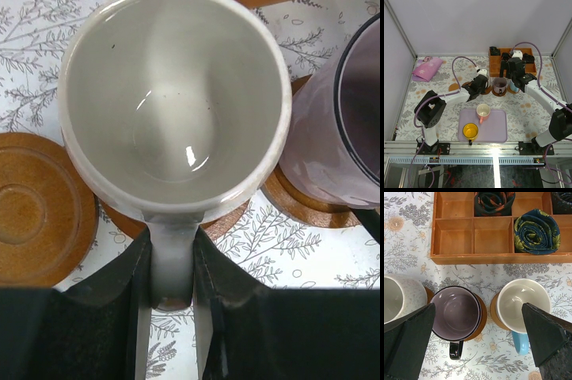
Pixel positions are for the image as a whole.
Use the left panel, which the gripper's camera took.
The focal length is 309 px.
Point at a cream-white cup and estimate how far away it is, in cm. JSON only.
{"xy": [174, 103], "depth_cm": 14.4}
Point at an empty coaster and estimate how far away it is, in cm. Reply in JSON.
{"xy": [12, 207], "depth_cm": 20.5}
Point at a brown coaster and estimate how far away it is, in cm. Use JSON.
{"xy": [232, 221], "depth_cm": 20.4}
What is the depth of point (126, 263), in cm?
9.7
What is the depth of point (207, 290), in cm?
8.2
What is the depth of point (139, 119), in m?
0.146
